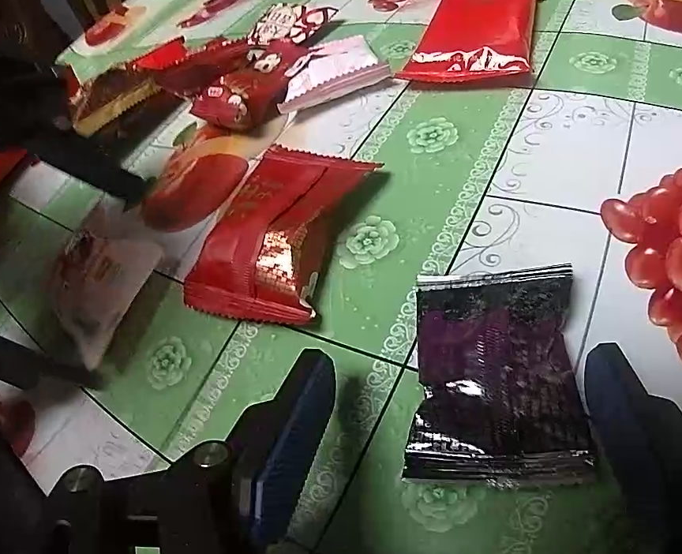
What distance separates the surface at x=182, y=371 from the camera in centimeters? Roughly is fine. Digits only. 16
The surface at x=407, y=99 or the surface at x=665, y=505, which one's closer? surface at x=665, y=505
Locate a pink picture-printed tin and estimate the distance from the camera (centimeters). no pink picture-printed tin in this image
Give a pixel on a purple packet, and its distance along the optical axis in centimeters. x=496, y=374, 11cm
